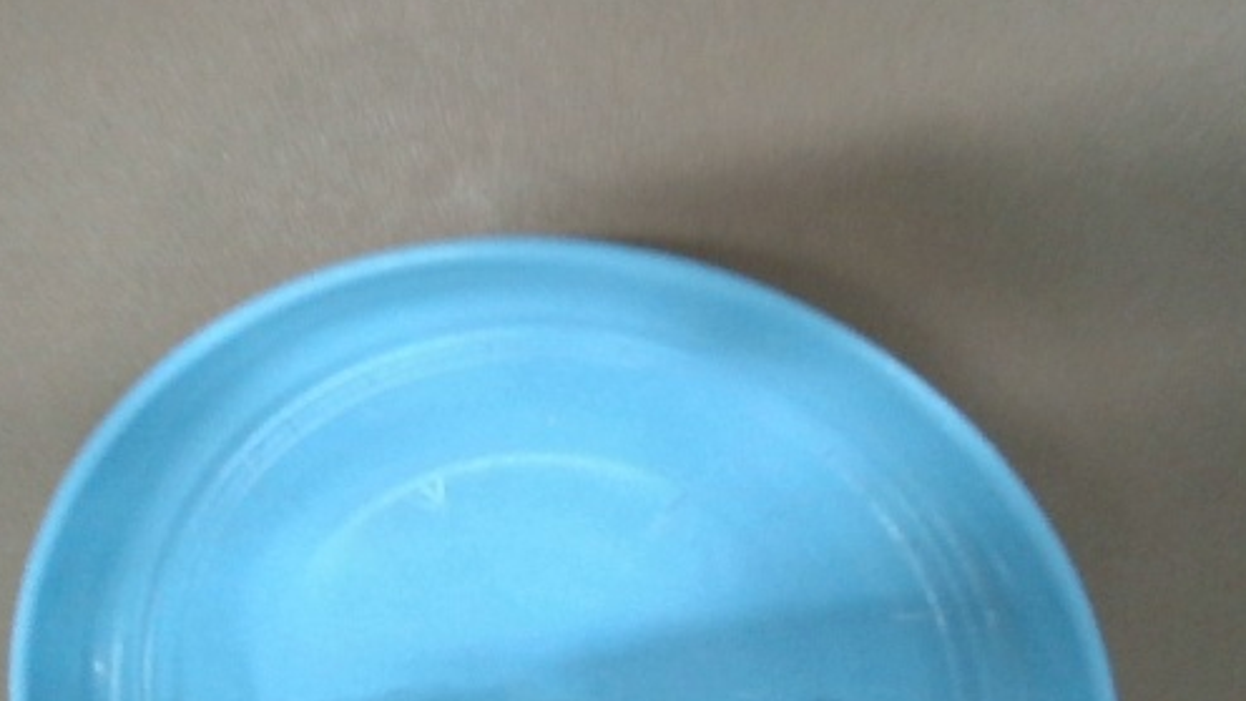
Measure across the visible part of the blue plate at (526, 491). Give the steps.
True size ≈ 17.9 cm
Edges: (34, 552), (1100, 648)
Size in the image = √((1100 − 34)² + (648 − 552)²) = 1070 px
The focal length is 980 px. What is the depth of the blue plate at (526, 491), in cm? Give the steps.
Distance = focal length × true size ÷ size in the image = 980 × 17.9 ÷ 1070 = 16.4 cm
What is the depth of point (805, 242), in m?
0.17
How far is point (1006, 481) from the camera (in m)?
0.15
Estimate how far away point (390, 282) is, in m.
0.15
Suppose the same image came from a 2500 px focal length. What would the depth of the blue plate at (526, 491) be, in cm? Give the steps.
Distance = focal length × true size ÷ size in the image = 2500 × 17.9 ÷ 1070 = 41.8 cm
